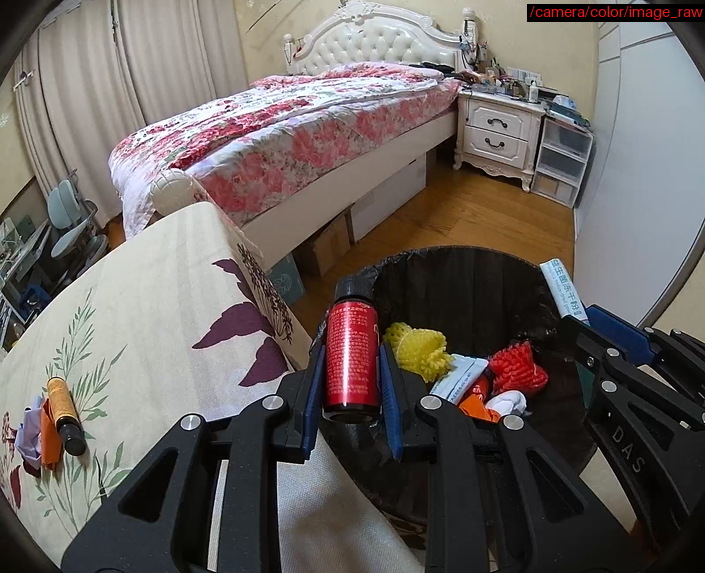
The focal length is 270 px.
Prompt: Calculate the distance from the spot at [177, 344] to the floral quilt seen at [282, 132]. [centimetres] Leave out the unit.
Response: 62.1

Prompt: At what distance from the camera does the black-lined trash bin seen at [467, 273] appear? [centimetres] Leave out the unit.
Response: 27.9

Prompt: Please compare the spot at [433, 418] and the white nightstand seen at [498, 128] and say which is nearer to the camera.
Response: spot at [433, 418]

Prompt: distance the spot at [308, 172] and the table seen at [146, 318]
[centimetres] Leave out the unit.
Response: 65.5

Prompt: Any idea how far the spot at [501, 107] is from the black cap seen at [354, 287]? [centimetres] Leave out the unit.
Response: 165.3

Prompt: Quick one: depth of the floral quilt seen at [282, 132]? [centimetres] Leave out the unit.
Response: 59.8

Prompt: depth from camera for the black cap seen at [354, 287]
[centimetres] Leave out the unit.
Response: 12.9

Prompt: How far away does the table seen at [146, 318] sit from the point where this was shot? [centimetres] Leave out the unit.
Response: 16.5

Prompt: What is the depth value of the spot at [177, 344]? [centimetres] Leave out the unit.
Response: 14.8

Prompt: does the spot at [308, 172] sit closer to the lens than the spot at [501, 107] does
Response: Yes.

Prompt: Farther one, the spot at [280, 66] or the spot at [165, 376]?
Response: spot at [280, 66]

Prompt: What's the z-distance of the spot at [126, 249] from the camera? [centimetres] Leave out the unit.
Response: 24.1

